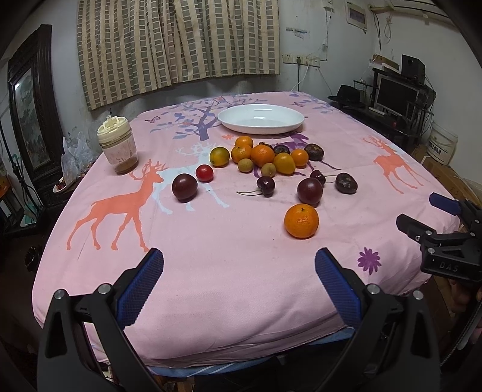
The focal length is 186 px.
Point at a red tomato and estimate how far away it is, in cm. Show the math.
Location: (204, 172)
Opposite edges: (200, 164), (209, 182)
Size in pixels = √((209 - 200)² + (182 - 164)²) = 20 px
Actual size ≈ 3.4 cm
Distance = focal length × actual size / size in pixels = 186 × 3.4 / 20 = 31.6 cm
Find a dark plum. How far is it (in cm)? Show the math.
Location: (184, 187)
Opposite edges: (176, 176), (193, 198)
Size in pixels = √((193 - 176)² + (198 - 176)²) = 28 px
Actual size ≈ 4.3 cm
Distance = focal length × actual size / size in pixels = 186 × 4.3 / 28 = 28.6 cm
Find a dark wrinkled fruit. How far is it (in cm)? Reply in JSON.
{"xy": [346, 183], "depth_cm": 27.2}
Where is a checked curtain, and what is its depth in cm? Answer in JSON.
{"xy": [178, 45], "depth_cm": 84.0}
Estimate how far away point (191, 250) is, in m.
0.21
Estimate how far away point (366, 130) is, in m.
0.48
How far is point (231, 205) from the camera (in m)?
0.27
